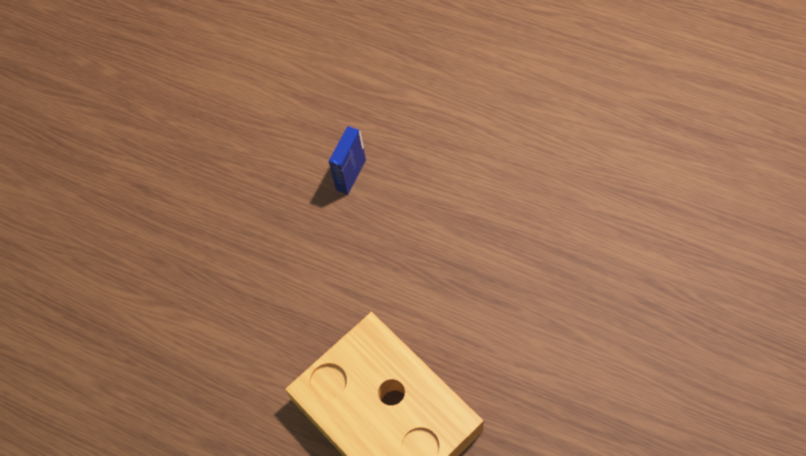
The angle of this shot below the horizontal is 62 deg.
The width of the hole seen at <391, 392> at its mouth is 26 millimeters.
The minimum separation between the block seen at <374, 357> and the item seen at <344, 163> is 158 millimeters.
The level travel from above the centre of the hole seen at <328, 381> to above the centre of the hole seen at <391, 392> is 63 millimeters.
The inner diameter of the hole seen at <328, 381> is 37 millimeters.
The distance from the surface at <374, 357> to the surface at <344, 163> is 213 millimeters.
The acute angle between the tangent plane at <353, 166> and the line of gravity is 0 deg.
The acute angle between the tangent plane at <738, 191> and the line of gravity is 90 deg.
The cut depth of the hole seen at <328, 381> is 6 millimeters.
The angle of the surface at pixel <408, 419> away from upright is 90 deg.
